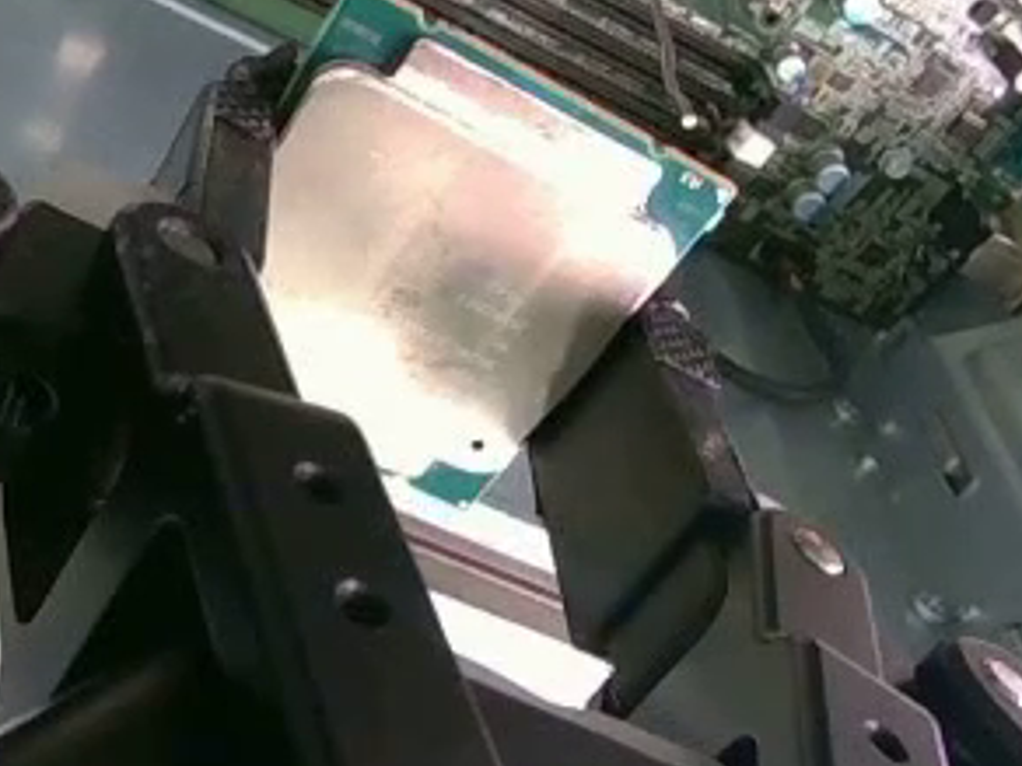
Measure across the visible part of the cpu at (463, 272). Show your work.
Actual size ~ 4.3 cm
Edge pixels: (273, 158), (597, 352)
Apparent size = sqrt((597 - 273)**2 + (352 - 158)**2) = 378 px
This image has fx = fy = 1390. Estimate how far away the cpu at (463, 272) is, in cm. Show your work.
Depth = focal length * actual size / apparent size = 1390 * 4.3 / 378 = 15.8 cm
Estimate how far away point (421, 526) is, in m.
0.211
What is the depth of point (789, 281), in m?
0.343
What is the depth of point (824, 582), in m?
0.119
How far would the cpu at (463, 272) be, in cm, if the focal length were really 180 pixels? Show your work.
Depth = focal length * actual size / apparent size = 180 * 4.3 / 378 = 2.0 cm
